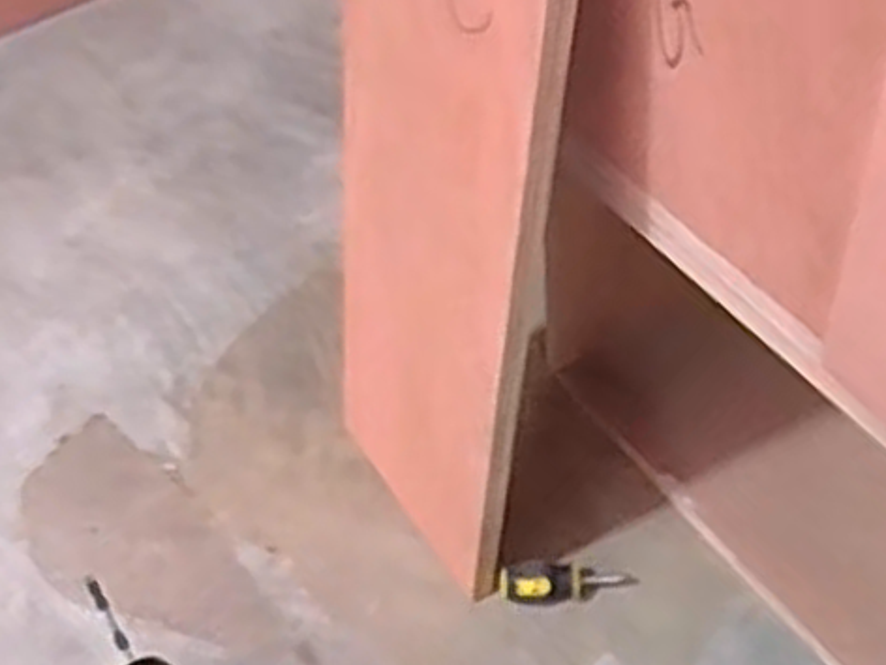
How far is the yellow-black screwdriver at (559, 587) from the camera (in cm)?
96.5
